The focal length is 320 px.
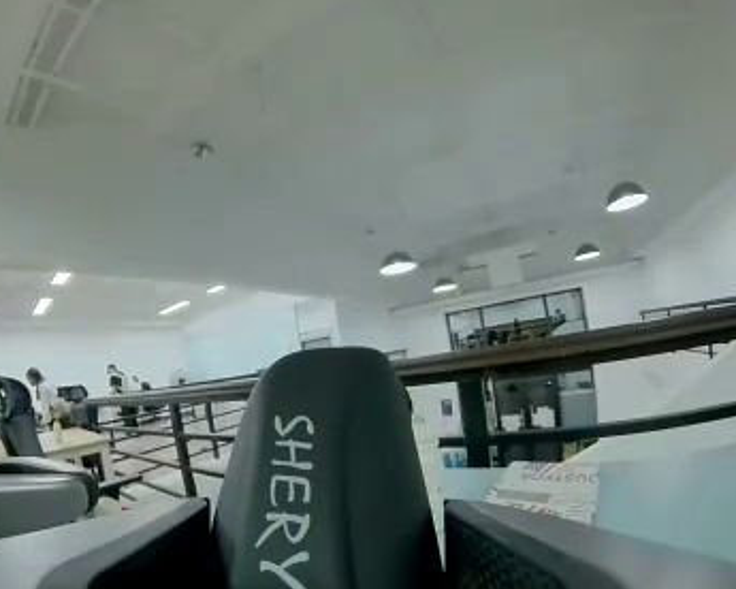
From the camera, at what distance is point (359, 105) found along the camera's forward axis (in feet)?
10.693

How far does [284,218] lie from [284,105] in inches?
67.25

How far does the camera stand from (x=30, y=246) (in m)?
1.995

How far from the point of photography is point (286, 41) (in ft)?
7.681

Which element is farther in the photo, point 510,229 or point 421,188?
point 510,229

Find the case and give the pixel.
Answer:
(321,577)

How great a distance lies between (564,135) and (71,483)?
5.381 meters

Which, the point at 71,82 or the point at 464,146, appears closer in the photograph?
the point at 71,82

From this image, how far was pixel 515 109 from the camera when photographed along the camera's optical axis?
3633 millimetres

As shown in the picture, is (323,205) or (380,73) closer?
(380,73)

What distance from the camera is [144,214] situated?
291.6 cm

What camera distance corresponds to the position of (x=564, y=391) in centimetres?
755.8

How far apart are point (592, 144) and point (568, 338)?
508.5 cm

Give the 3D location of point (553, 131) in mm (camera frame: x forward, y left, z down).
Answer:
(3971, -2498, -2211)

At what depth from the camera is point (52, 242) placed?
2151 millimetres

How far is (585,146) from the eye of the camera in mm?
4246

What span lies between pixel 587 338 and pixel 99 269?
3.581m

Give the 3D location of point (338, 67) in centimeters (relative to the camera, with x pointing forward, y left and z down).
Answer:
(274.5, 22.2, -212.2)
